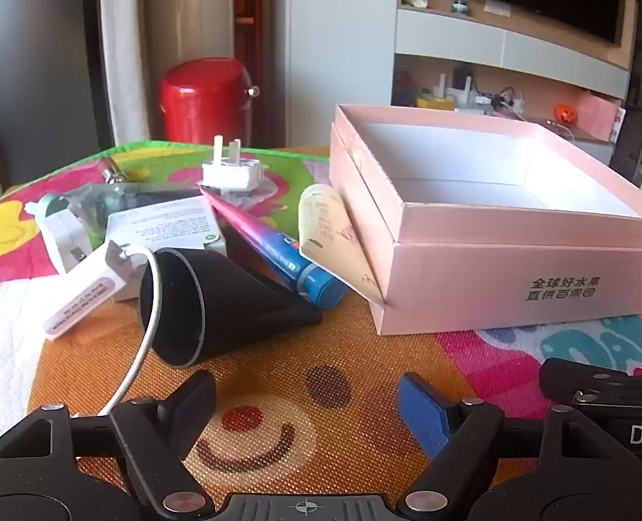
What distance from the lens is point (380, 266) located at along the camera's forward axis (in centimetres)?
18.7

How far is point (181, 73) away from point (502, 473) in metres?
1.16

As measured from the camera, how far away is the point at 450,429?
0.344ft

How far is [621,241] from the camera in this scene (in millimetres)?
179

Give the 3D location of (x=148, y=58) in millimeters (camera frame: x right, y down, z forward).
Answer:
(-540, -656, 1120)

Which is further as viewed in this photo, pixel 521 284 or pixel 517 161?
pixel 517 161

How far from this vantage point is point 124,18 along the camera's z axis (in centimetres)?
82.6

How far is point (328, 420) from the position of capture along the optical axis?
0.499 feet

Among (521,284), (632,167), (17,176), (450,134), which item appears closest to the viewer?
(521,284)

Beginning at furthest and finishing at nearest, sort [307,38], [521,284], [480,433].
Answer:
[307,38] > [521,284] > [480,433]

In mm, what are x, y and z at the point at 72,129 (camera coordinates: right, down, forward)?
(-671, -371, 935)

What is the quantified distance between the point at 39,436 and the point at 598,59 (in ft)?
8.86

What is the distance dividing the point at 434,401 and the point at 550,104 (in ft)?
8.74

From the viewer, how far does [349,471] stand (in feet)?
0.43

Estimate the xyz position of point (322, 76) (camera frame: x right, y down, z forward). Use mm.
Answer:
(13, -728, 1511)

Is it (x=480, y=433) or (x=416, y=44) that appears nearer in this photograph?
(x=480, y=433)

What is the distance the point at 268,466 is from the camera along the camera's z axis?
13.2 cm

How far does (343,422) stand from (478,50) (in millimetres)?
1924

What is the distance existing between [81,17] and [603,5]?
263.2 cm

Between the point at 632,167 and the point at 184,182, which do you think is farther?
the point at 632,167

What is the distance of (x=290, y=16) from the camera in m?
1.35

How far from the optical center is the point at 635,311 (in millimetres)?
211

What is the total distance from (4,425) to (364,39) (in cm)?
166.5
